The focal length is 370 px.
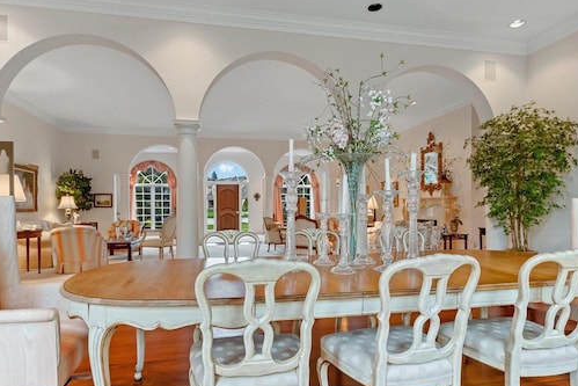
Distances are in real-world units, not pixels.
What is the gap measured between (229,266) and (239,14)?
311cm

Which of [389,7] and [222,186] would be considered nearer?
[389,7]

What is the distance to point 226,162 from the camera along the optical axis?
41.8 feet

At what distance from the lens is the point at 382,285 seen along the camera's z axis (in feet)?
4.54

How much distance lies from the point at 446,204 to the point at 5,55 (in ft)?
22.5

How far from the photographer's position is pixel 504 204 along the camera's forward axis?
3.90 meters

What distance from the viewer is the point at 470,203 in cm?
670

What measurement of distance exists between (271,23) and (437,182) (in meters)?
5.05

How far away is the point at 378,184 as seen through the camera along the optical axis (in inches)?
378

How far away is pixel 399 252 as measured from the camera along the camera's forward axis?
9.43 ft

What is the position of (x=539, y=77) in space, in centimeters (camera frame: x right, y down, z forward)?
(280, -129, 436)

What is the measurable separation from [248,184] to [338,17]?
362 inches

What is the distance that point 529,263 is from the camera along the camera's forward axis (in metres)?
1.49

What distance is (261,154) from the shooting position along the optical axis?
9605 millimetres

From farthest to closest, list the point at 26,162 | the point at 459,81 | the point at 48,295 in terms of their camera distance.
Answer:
the point at 26,162, the point at 459,81, the point at 48,295

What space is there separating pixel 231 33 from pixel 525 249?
149 inches

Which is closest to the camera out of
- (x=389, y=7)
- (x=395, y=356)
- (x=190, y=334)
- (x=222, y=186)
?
(x=395, y=356)

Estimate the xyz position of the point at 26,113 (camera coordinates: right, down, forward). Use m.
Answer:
(-4.74, -1.43, 6.68)

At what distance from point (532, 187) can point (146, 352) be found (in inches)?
151

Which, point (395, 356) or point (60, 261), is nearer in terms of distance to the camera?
point (395, 356)

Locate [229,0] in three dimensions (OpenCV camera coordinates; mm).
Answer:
(-538, -1729, 3473)

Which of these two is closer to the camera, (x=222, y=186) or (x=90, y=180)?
(x=90, y=180)

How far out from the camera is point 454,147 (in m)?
7.12
